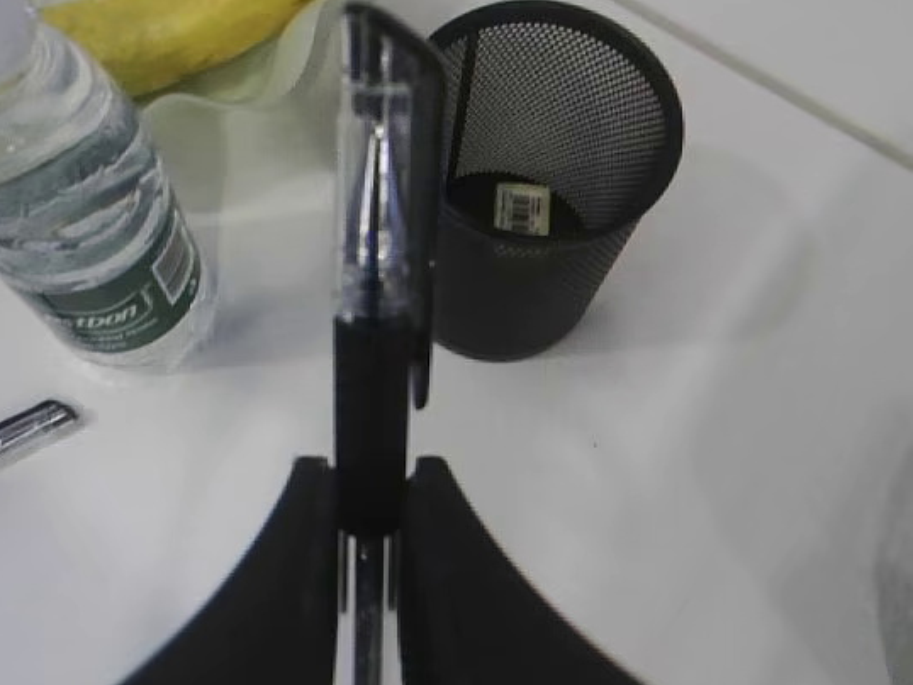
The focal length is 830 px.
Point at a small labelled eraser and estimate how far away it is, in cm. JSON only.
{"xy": [523, 206], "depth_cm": 33.6}
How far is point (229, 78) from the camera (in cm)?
36.8
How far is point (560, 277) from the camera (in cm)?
25.3
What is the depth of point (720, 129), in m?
0.362
